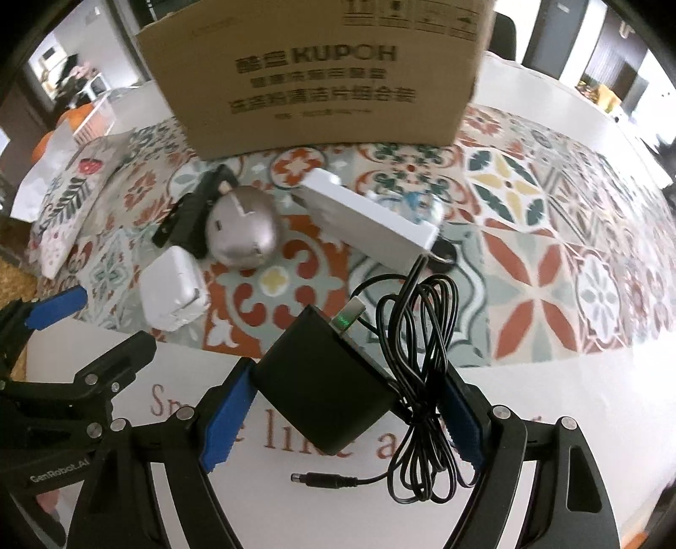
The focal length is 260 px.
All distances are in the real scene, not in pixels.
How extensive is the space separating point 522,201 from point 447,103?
0.105 m

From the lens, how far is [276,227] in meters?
0.153

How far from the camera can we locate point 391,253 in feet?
0.462

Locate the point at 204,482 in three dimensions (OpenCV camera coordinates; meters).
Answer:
(-0.035, 0.049, 0.046)

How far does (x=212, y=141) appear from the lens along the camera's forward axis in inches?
7.02

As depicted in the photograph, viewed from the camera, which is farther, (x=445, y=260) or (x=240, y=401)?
(x=445, y=260)

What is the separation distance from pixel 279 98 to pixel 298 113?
2.1cm

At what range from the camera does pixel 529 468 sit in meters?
0.115

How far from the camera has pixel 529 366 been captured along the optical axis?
0.138 metres

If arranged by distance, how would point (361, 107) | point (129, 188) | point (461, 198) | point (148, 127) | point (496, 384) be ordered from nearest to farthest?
point (496, 384) → point (361, 107) → point (461, 198) → point (129, 188) → point (148, 127)

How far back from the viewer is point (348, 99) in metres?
0.151

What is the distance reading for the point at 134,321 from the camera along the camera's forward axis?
16.1cm

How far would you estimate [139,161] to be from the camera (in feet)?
0.744

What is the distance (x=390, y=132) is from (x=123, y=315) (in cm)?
27.2

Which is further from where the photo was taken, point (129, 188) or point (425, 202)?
point (129, 188)

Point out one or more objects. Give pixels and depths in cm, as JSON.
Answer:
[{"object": "black power adapter", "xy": [325, 389], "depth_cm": 9.7}, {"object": "patterned mat", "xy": [528, 262], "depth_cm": 16.0}, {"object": "tall cardboard box", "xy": [321, 85], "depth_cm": 13.8}]

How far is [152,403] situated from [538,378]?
0.907 feet

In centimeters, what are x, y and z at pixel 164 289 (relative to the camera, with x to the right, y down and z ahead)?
(-11.1, -0.1, 13.5)
